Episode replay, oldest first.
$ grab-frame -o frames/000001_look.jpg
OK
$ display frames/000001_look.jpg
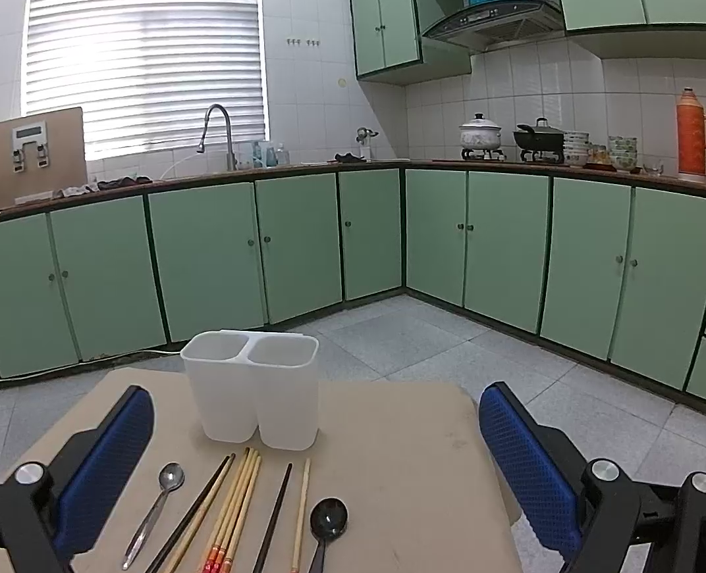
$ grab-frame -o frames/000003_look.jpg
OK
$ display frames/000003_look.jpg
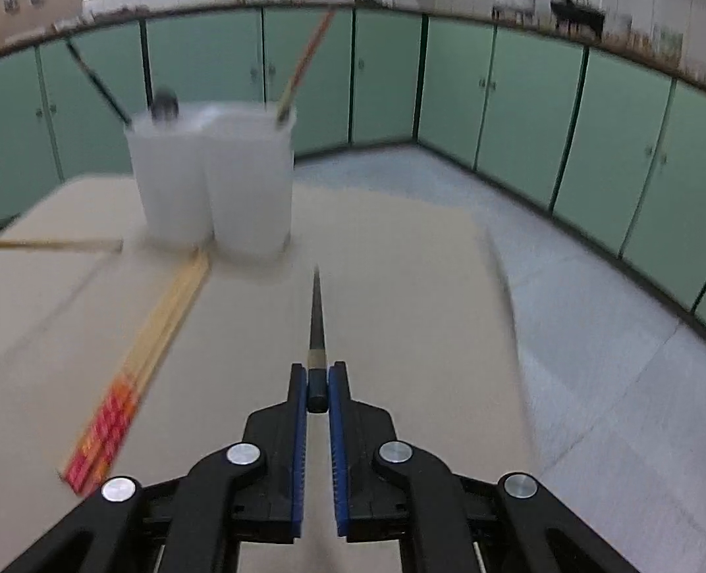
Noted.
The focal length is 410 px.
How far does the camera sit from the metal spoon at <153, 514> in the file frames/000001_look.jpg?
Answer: 0.3 m.
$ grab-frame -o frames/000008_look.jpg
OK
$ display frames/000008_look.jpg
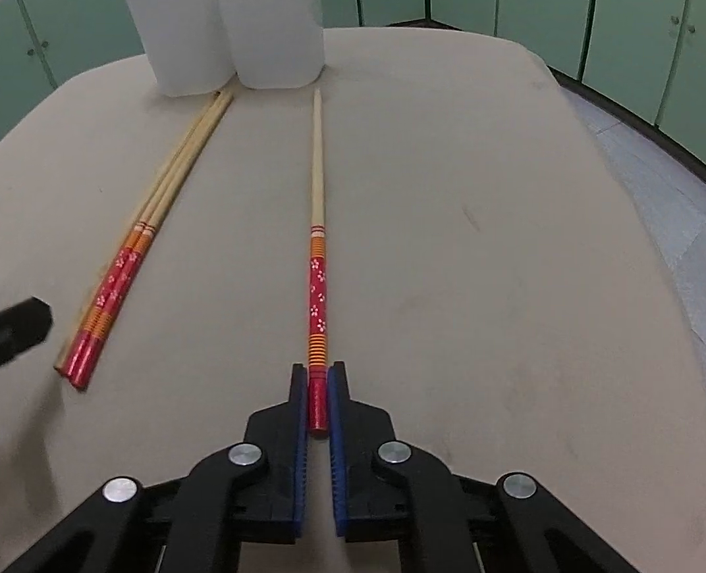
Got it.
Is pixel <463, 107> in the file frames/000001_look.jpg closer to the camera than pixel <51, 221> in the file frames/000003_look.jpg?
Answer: Nope.
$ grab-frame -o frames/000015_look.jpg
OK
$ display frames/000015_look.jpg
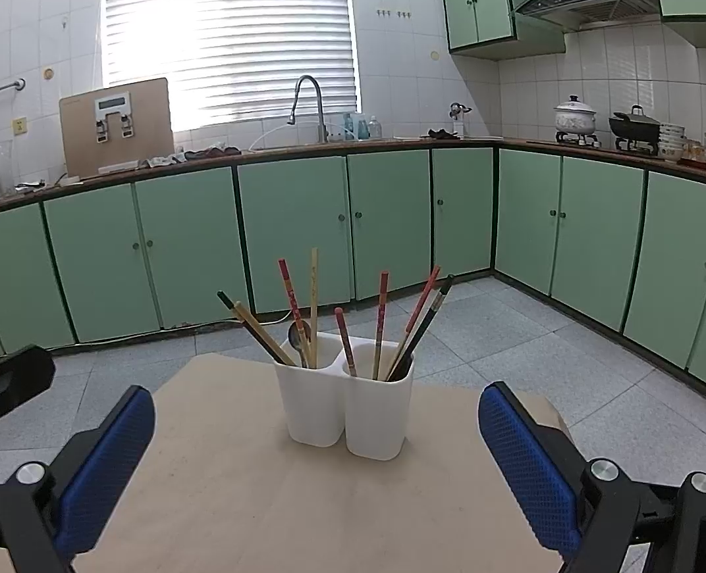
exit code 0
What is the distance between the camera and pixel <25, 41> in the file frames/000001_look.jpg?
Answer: 1.3 m.
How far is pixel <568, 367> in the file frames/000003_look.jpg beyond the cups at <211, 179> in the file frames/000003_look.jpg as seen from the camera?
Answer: 0.6 m.
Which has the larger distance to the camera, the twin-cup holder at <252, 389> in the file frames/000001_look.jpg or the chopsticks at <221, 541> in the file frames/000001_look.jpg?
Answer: The twin-cup holder.
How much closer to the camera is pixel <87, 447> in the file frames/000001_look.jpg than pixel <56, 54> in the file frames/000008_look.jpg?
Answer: 0.9 m.
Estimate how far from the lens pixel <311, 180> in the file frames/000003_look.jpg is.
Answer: 1.7 m.
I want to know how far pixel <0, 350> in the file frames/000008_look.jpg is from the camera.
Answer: 0.1 m.
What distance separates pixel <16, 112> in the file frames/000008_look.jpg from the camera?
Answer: 1.1 m.
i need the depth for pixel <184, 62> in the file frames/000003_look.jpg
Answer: 1.3 m.
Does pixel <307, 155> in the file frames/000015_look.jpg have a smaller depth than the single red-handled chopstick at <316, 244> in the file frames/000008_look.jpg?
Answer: Nope.
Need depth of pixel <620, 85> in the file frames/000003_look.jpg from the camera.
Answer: 1.1 m.
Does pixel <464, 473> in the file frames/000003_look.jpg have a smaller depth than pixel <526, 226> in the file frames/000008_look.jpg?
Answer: Nope.
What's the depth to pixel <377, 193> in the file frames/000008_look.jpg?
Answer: 0.2 m.
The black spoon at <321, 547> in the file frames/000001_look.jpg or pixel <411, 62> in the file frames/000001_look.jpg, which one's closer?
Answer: The black spoon at <321, 547> in the file frames/000001_look.jpg.
